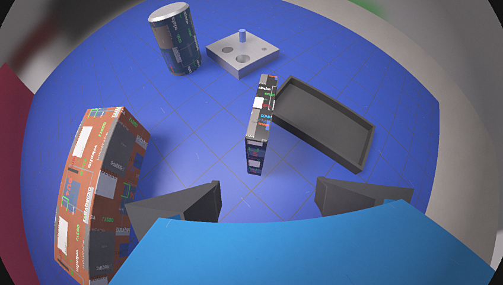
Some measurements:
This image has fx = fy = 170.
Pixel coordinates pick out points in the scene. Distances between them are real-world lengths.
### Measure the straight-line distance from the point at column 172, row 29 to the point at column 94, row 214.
25 cm

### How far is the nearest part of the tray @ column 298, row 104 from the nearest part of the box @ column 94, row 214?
17 cm

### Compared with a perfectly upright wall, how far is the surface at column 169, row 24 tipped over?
0 degrees

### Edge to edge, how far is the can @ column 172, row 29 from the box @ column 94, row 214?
12 cm

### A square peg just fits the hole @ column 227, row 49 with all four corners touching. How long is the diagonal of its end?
2 cm

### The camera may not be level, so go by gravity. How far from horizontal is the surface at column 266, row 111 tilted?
0 degrees

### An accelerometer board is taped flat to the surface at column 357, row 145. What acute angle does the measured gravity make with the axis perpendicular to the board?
0 degrees

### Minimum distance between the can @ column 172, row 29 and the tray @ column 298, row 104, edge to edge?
15 cm

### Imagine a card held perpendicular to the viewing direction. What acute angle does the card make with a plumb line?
65 degrees

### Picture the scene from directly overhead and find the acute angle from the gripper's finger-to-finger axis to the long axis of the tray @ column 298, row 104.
37 degrees

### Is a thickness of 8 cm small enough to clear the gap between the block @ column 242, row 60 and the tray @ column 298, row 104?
No

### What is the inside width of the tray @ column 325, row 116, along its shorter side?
7 cm

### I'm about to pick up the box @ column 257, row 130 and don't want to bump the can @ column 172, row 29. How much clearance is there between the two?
16 cm

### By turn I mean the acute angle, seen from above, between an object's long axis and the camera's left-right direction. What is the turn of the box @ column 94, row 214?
86 degrees

